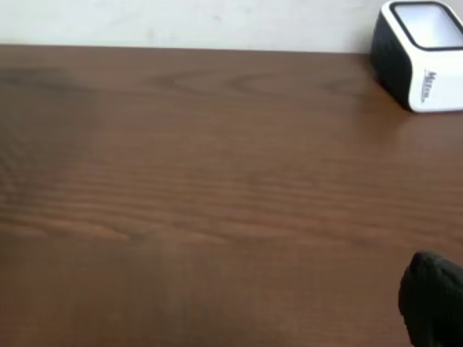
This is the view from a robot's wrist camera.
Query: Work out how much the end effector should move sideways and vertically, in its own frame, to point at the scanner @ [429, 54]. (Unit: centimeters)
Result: right: 25.1 cm and down: 6.0 cm
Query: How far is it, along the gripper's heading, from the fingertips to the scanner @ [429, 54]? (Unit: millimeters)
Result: 357 mm
